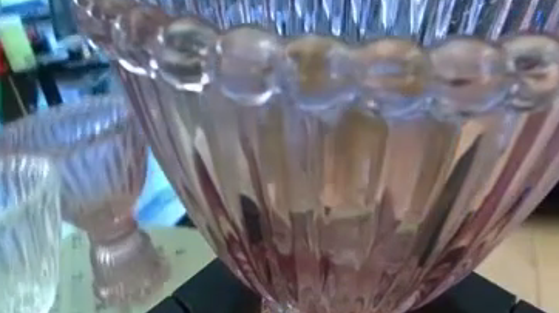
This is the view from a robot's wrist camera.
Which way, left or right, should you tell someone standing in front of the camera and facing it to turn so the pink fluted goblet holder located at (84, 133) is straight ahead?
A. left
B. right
B. right

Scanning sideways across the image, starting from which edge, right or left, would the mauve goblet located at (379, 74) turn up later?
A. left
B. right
A. left

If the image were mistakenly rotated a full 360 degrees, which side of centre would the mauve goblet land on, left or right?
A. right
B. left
A. right

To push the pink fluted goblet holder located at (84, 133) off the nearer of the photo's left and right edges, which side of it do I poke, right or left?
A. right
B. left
A. right

